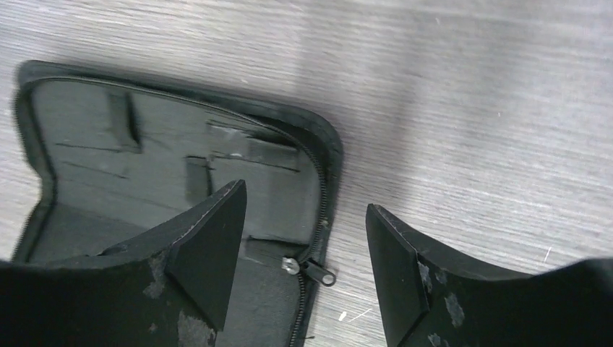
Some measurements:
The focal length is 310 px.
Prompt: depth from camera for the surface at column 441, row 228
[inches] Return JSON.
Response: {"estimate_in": 7.1}

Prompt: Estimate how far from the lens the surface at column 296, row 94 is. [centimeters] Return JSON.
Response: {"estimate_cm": 17.8}

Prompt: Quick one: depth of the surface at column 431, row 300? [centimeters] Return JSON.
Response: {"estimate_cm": 7.0}

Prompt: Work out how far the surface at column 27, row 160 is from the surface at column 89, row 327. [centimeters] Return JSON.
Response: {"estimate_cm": 23.7}

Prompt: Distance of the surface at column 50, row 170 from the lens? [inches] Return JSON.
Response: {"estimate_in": 8.8}

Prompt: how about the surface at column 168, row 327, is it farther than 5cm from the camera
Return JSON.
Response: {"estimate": true}

